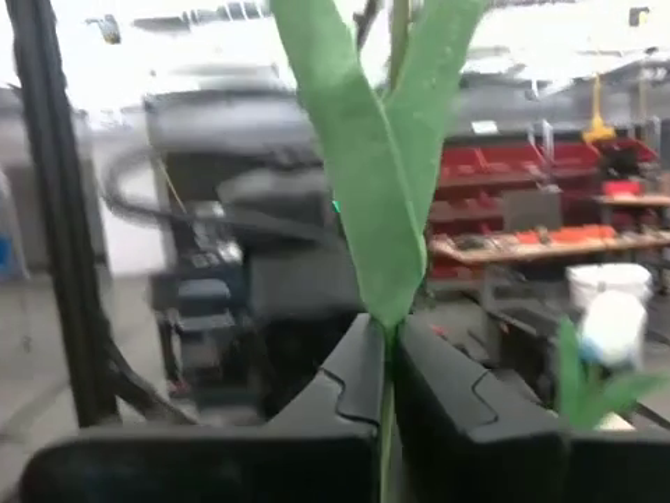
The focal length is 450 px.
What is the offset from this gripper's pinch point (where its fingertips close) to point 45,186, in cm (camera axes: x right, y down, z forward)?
(-31.8, -8.7, 37.0)

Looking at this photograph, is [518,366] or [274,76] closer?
[518,366]

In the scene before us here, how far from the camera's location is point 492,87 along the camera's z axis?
4.30m

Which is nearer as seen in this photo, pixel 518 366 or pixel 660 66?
pixel 518 366

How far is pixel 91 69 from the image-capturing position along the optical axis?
420.5 centimetres

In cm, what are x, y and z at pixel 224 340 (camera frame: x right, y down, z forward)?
(-65.4, 52.5, 268.2)

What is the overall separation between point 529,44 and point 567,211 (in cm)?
171.2

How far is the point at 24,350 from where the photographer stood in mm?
3879

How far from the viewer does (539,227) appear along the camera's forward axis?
338.6cm

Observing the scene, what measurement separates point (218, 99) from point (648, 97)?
4157mm

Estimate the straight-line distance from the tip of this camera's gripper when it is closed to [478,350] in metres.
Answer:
3.00

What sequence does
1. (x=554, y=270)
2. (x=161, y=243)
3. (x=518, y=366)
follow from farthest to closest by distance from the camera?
(x=161, y=243), (x=554, y=270), (x=518, y=366)

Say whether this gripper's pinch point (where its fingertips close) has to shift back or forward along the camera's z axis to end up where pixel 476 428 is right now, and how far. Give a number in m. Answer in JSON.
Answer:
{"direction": "back", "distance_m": 0.053}

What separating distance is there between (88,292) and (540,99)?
4.67 m

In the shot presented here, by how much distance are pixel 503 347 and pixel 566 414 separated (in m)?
2.14

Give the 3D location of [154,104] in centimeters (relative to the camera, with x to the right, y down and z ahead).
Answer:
(-175.0, -143.0, 441.0)

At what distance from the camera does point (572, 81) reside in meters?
4.23

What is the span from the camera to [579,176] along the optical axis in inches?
157.08

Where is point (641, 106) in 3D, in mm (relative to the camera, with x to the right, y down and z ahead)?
(2973, -1402, 4237)

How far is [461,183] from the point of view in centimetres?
398.1

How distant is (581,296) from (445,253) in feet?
2.98

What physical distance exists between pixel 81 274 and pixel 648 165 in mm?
4681

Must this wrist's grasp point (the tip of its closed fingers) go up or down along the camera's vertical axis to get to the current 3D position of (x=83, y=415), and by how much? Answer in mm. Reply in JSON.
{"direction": "down", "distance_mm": 167}

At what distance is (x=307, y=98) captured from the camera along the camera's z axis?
0.317 ft

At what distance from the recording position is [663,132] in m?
4.21

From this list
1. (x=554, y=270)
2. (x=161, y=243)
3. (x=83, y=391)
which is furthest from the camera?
(x=161, y=243)

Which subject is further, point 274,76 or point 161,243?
point 161,243
